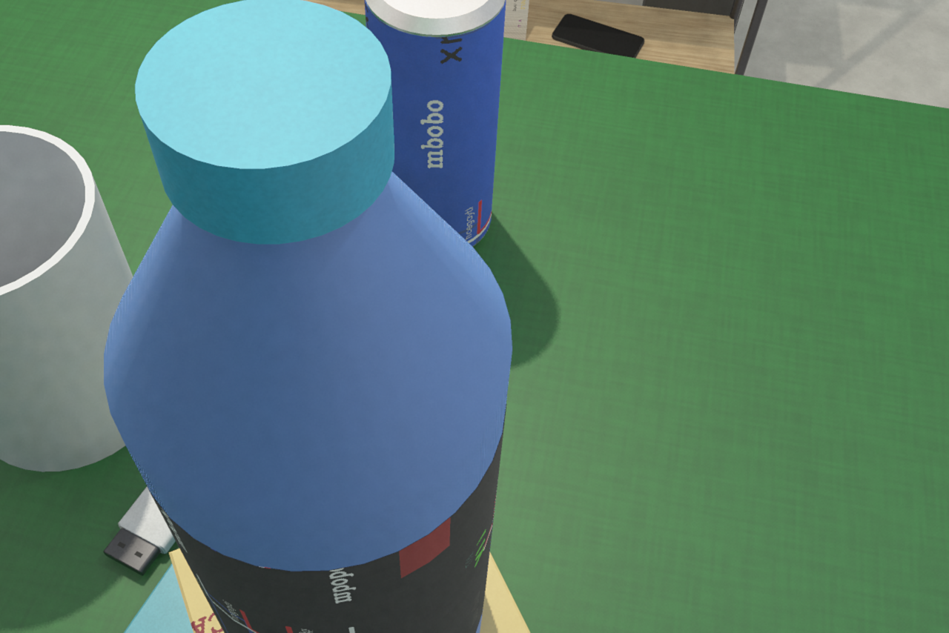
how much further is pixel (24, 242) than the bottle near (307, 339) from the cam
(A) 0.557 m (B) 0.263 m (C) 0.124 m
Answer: B
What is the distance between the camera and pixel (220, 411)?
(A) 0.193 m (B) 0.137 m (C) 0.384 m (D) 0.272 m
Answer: B
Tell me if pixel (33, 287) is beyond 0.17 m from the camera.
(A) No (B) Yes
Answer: B
